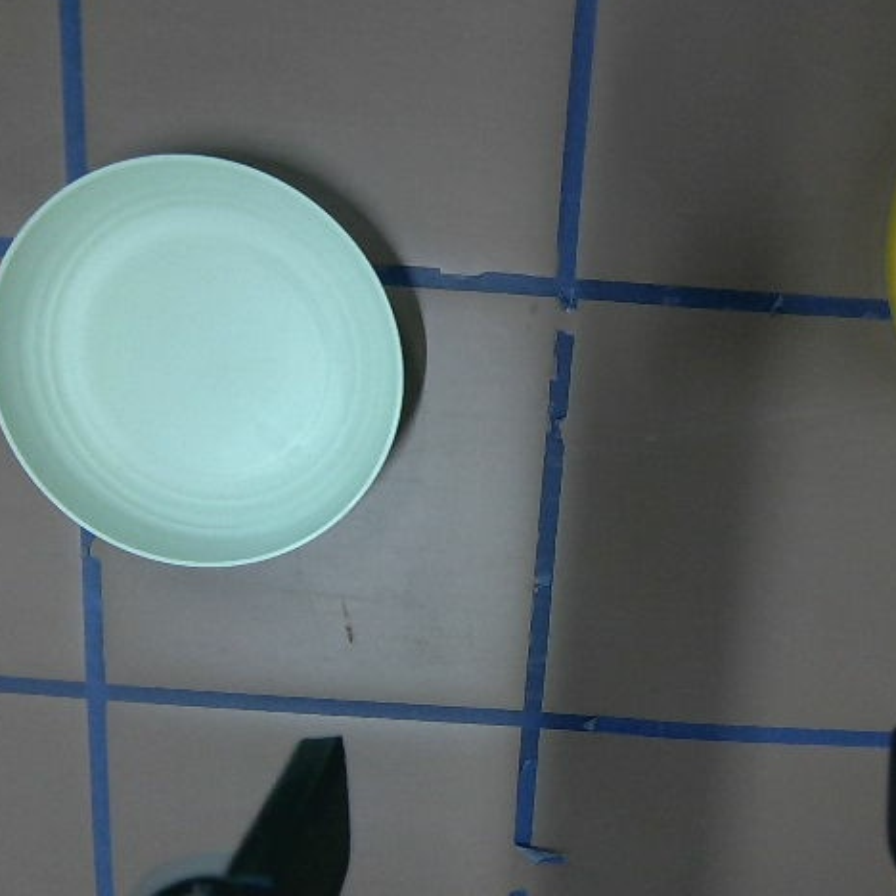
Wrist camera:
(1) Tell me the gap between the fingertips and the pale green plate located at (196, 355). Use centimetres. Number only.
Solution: 36.1
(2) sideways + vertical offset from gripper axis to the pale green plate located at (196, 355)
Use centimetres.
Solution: left 19.1; up 6.7
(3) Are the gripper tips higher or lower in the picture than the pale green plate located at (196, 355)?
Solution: lower
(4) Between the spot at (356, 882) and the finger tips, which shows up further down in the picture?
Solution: the spot at (356, 882)
